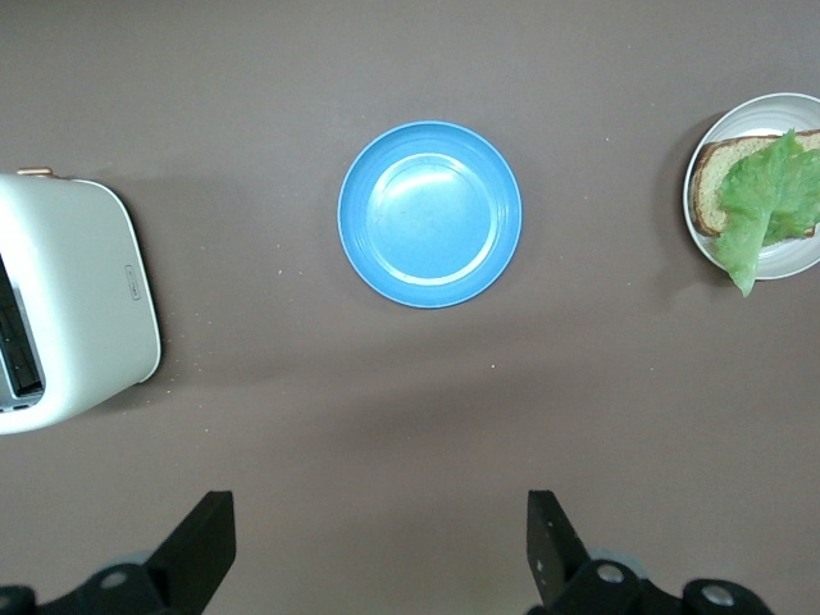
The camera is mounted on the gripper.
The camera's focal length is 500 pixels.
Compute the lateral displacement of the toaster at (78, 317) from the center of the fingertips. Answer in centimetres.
left 28.6
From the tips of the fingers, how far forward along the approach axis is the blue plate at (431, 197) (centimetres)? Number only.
40.1
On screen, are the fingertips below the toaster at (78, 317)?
Yes.
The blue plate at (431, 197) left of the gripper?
No.
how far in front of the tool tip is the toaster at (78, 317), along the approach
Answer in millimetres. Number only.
274
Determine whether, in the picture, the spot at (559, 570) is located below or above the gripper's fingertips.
Below.
